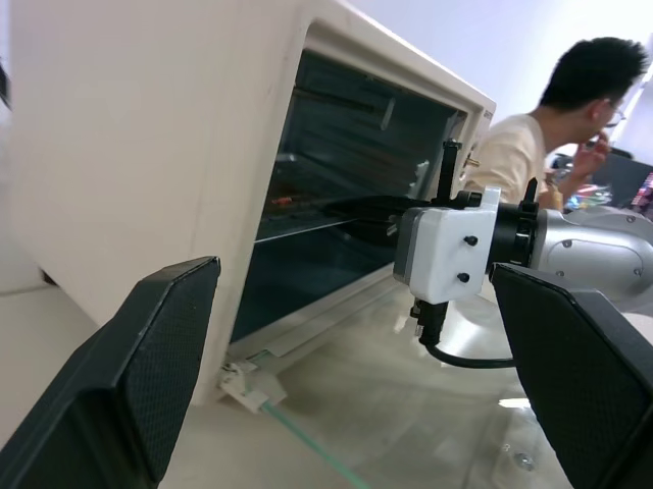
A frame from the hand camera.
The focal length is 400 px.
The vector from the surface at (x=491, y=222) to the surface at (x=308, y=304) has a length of 6.4 inches.
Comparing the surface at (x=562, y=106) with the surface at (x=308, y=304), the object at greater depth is the surface at (x=562, y=106).
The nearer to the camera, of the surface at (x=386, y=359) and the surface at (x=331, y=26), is the surface at (x=331, y=26).
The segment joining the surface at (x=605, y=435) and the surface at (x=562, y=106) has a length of 46.6 inches.
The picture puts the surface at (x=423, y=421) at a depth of 10.2 inches.
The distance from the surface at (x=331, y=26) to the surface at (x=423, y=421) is 9.2 inches.
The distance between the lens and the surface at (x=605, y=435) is 2.5 inches.
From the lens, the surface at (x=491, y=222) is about 8.3 inches away.
